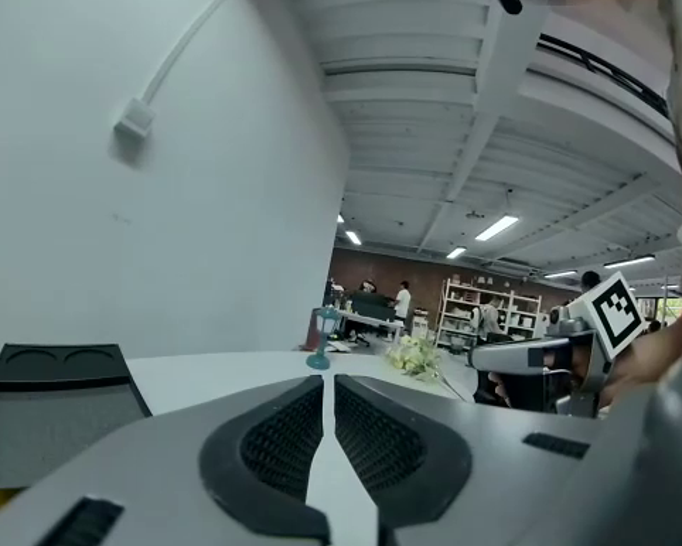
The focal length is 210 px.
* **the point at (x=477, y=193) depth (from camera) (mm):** 2679
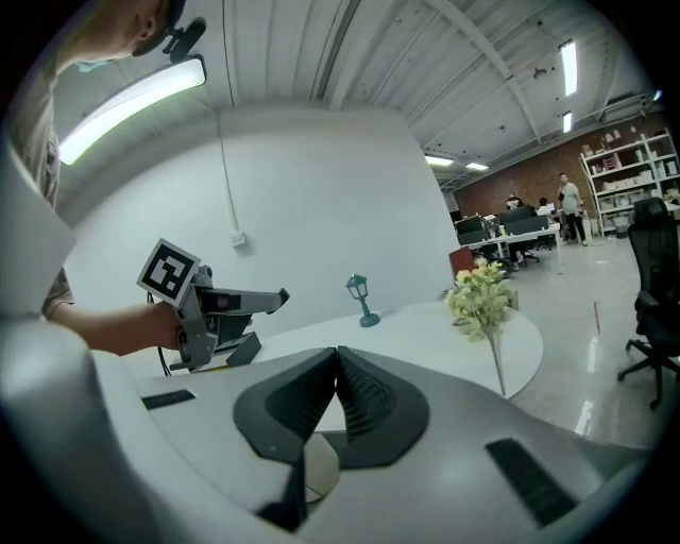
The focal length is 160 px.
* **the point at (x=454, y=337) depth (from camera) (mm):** 311
